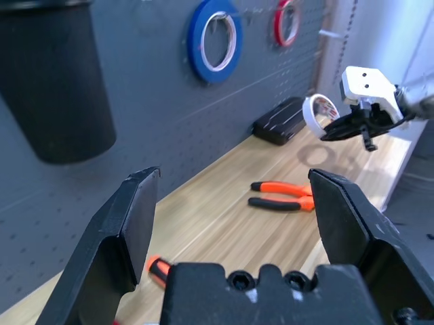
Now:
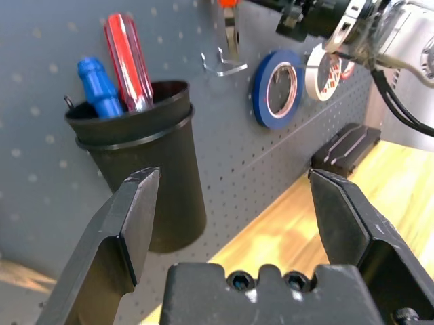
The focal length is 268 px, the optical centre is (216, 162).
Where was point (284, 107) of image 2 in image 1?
[222, 62]
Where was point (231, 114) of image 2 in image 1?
[163, 56]
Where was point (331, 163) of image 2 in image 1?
[270, 129]
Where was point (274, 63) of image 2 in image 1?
[211, 10]
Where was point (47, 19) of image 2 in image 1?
out of view
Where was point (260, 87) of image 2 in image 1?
[194, 32]
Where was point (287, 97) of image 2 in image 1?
[226, 52]
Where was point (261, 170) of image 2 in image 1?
[198, 126]
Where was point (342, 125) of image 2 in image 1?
[284, 97]
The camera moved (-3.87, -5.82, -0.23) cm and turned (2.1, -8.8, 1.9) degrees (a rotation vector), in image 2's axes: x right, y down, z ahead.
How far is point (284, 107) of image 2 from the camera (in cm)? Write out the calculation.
Match in image 1: (222, 62)
Lens distortion: small
Without the rotation = (222, 62) rotated by (-2.1, 8.8, -1.9) degrees = (260, 71)
Disparity in y = 71 - 107 = -36 px
Pixels from centre = 71 - 162 = -91 px
Depth = (focal length × move down - pixels from centre × move ahead) / disparity = (268 × (-5.82) - (-91) × (-0.23)) / (-36) = (-1559.76 - 20.93) / (-36) = -1580.69 / (-36) = 43.9 cm
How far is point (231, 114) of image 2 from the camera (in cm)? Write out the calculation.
Match in image 1: (163, 56)
Lens distortion: small
Without the rotation = (163, 56) rotated by (-2.1, 8.8, -1.9) degrees = (202, 70)
Disparity in y = 70 - 114 = -44 px
Pixels from centre = 70 - 162 = -92 px
Depth = (focal length × move down - pixels from centre × move ahead) / disparity = (268 × (-5.82) - (-92) × (-0.23)) / (-44) = (-1559.76 - 21.16) / (-44) = -1580.92 / (-44) = 35.9 cm
